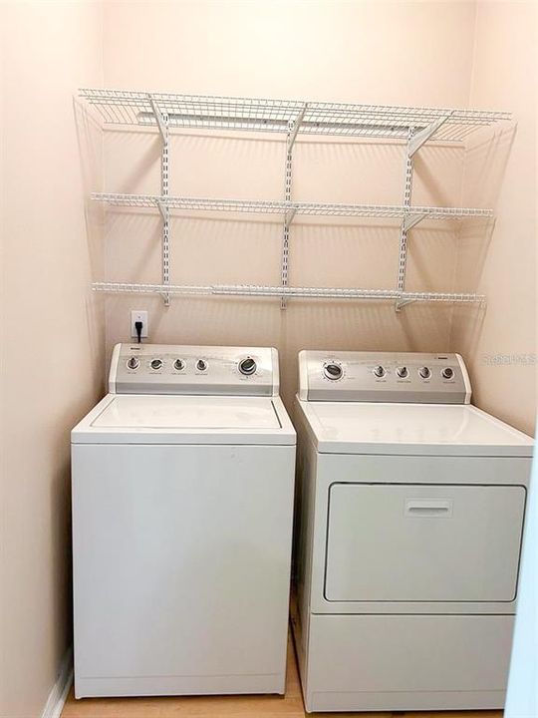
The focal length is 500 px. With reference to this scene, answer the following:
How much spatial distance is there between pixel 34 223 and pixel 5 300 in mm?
274

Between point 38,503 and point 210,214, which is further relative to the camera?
point 210,214

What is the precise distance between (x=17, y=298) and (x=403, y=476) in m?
1.13

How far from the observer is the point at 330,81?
203 centimetres

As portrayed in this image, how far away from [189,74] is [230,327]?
102cm

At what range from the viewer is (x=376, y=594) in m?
1.47

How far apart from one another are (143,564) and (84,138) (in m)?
1.43

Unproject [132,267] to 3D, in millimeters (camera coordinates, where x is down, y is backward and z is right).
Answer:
(-377, -2062, -567)

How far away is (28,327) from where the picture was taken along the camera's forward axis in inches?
49.5

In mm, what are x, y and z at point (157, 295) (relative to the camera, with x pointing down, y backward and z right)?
(-265, -2090, -466)

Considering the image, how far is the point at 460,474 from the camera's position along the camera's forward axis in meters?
1.45

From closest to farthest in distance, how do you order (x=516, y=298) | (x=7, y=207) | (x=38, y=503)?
1. (x=7, y=207)
2. (x=38, y=503)
3. (x=516, y=298)

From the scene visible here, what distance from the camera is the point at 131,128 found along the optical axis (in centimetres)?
200

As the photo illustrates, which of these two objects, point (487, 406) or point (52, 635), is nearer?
point (52, 635)

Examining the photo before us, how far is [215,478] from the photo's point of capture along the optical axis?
4.74 ft

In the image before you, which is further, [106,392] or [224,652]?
[106,392]

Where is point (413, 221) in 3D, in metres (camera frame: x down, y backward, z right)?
(-0.57, -2.06, 0.60)

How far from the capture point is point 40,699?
55.2 inches

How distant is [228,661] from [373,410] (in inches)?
37.3

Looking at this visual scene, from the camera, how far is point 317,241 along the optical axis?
212 centimetres

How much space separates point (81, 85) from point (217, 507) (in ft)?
4.72

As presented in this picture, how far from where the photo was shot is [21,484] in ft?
4.05

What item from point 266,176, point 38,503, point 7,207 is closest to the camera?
point 7,207
